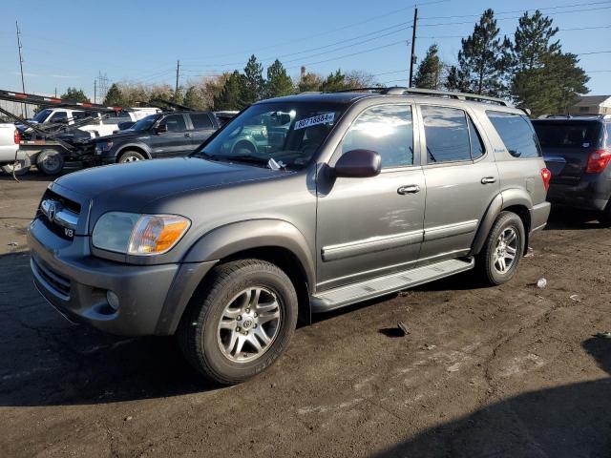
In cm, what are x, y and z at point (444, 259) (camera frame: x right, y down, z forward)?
(127, 27, 454)

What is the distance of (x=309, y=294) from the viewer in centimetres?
347

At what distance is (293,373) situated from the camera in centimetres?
335

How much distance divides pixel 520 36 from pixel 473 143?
44733 mm

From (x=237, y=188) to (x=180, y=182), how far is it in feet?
1.15

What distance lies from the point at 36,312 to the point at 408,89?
3681mm

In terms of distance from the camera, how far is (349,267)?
144 inches

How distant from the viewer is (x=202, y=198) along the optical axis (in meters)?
2.92

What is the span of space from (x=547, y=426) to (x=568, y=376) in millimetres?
709

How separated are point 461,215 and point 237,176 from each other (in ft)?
7.33

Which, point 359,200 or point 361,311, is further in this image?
point 361,311

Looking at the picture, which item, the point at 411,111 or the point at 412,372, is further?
the point at 411,111

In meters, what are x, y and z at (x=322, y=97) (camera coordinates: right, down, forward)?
(0.14, -1.07, 4.06)

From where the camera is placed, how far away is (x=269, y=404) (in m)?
2.99

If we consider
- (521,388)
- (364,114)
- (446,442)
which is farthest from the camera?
(364,114)

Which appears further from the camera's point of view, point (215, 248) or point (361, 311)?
point (361, 311)

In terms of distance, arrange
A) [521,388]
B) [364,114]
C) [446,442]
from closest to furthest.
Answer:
1. [446,442]
2. [521,388]
3. [364,114]

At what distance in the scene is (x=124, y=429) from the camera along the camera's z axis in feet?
8.87

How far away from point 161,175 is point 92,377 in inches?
54.7

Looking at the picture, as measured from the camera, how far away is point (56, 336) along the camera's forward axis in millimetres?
3775

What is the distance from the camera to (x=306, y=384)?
3.21 metres

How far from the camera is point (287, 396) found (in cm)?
307

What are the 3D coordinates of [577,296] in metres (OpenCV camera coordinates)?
(2.71, 0.67, 4.96)
